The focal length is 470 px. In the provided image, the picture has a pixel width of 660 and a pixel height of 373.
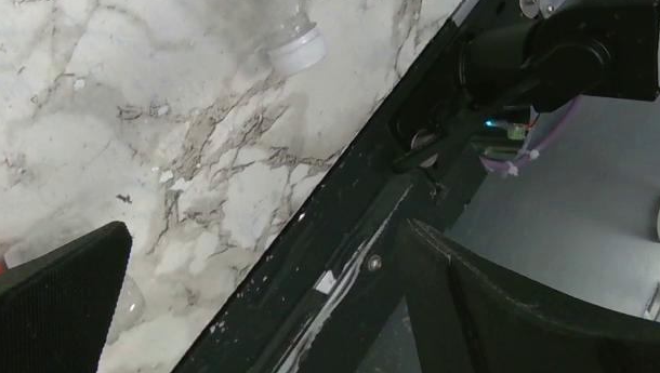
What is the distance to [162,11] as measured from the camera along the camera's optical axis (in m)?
0.251

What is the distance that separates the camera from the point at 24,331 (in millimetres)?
85

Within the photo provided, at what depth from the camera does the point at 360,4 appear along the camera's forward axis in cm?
33.1

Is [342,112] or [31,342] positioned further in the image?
[342,112]

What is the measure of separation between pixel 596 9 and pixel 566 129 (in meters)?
0.234

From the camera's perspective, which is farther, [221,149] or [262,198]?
[262,198]

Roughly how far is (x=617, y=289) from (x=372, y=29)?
47.4 cm

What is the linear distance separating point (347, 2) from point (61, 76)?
193 mm

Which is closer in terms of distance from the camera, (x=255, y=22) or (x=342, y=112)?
(x=255, y=22)

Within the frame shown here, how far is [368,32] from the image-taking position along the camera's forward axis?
338mm

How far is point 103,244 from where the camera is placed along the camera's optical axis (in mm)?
123

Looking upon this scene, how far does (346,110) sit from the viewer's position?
33.5cm

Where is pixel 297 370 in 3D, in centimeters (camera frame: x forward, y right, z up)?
(33.1, -2.4, -12.9)

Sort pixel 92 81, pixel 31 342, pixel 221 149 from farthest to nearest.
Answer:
pixel 221 149, pixel 92 81, pixel 31 342

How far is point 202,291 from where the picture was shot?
0.285 meters

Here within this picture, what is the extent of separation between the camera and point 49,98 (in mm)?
222

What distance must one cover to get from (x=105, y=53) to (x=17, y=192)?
84 millimetres

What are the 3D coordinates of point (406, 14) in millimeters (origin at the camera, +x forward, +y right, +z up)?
(357, 56, 130)

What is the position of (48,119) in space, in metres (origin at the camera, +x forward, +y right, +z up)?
(0.223, -0.143, 0.034)

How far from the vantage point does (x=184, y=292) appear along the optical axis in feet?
0.911

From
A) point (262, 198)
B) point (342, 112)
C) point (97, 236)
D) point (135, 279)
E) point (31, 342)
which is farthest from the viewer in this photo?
point (342, 112)

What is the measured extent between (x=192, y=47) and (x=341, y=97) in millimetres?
112

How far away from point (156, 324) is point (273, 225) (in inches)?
3.70
